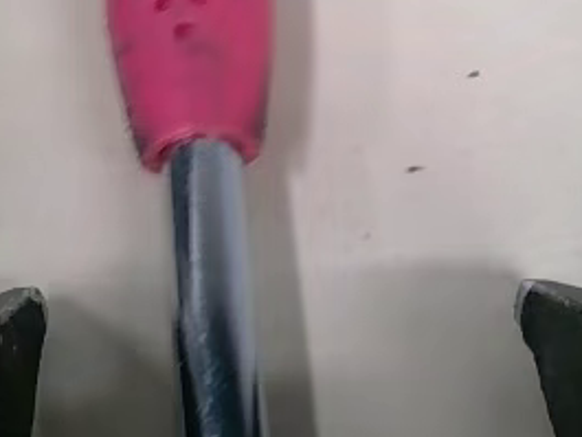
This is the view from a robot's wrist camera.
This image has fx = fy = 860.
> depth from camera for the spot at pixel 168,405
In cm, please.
10.0 centimetres or so.
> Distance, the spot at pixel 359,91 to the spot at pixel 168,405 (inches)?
It comes to 2.0 inches.
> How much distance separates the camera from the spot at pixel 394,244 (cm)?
11.2 centimetres, roughly.
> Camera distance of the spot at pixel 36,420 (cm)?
The spot at pixel 36,420 sits about 9.8 centimetres away.
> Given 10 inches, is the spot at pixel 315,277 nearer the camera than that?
yes
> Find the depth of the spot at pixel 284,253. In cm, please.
Its depth is about 11.0 centimetres.
